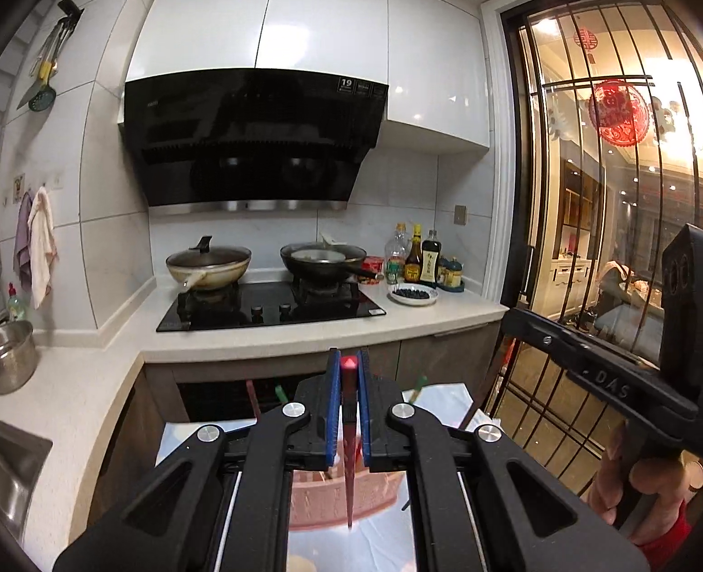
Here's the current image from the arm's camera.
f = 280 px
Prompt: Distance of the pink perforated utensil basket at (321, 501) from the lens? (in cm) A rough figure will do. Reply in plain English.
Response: The camera is 27 centimetres from the pink perforated utensil basket at (321, 501).

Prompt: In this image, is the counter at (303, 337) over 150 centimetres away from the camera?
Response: no

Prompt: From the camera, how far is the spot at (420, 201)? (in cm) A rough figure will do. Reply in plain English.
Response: Roughly 142 centimetres from the viewpoint.

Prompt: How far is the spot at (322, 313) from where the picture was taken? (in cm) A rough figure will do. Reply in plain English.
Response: The depth is 93 centimetres.

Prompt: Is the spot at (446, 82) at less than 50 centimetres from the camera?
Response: no

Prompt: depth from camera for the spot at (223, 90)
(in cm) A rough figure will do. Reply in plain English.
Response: The spot at (223, 90) sits about 63 centimetres away.

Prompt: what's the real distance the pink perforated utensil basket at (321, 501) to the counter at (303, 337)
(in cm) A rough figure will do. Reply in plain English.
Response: Estimated: 52 centimetres.

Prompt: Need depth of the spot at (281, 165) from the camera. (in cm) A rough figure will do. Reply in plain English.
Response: It's 100 centimetres away.

